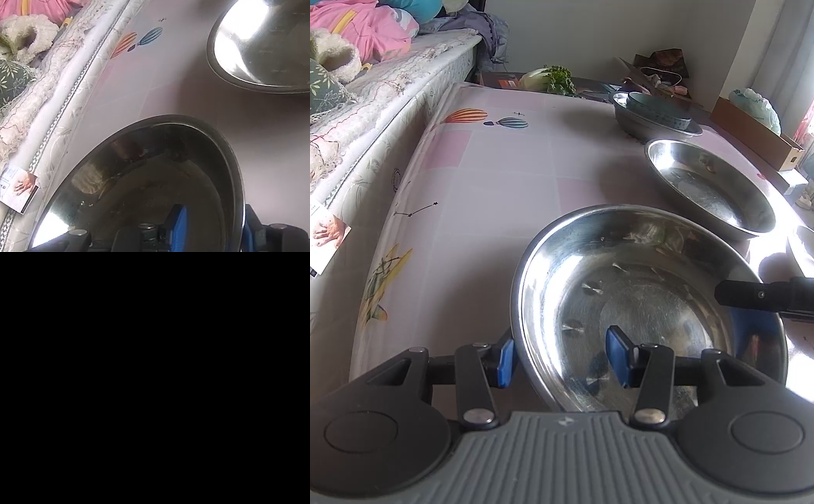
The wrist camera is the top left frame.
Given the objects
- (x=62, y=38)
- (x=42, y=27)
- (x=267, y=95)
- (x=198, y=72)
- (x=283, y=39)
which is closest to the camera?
(x=267, y=95)

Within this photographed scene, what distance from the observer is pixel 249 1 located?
279 millimetres

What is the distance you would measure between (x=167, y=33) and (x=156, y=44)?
0.025 metres

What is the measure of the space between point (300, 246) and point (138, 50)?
41.0 cm

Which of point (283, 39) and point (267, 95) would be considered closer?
point (267, 95)

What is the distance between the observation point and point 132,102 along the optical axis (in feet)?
1.172

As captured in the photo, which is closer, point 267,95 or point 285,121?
point 285,121

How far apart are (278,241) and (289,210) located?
0.083m

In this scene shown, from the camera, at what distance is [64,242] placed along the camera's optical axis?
0.277 ft

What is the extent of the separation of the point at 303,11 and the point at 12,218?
18.85 inches

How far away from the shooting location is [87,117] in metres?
0.416

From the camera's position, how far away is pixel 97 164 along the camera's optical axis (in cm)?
22.2

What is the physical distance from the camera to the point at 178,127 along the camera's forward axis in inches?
7.30

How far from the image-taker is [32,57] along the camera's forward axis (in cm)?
67.3

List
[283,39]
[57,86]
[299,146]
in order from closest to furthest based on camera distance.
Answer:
1. [299,146]
2. [283,39]
3. [57,86]

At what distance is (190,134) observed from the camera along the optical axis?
0.179 meters

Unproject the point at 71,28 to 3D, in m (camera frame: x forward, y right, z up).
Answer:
(0.648, -0.186, 0.210)

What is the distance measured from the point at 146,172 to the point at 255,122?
0.086 meters

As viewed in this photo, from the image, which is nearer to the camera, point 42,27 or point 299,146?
point 299,146

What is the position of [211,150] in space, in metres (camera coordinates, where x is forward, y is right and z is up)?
(0.160, 0.029, -0.013)

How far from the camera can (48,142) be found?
1.737ft

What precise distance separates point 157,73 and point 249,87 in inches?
7.20

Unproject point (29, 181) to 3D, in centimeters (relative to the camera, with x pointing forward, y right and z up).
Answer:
(43.4, -18.9, -7.8)
